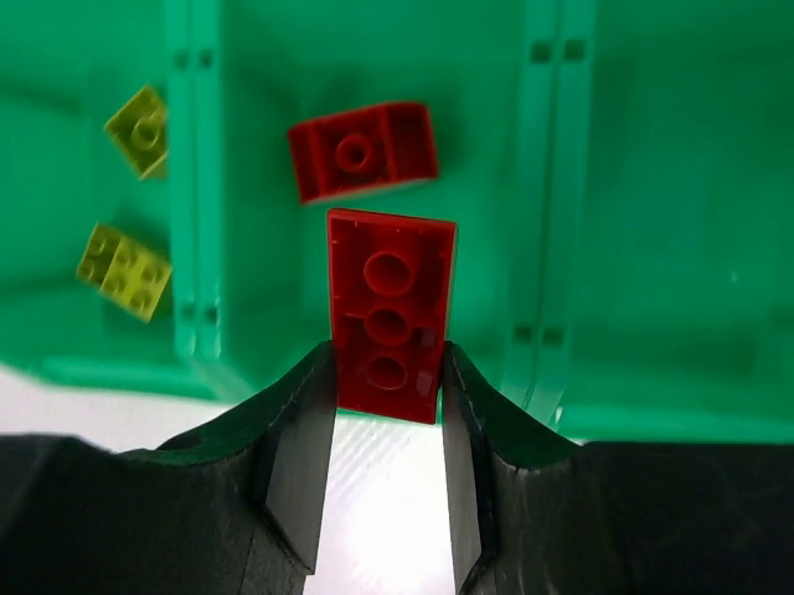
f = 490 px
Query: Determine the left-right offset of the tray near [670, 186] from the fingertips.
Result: right by 123mm
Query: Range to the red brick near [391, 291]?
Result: roughly 125mm
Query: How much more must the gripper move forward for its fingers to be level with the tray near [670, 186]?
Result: roughly 96mm
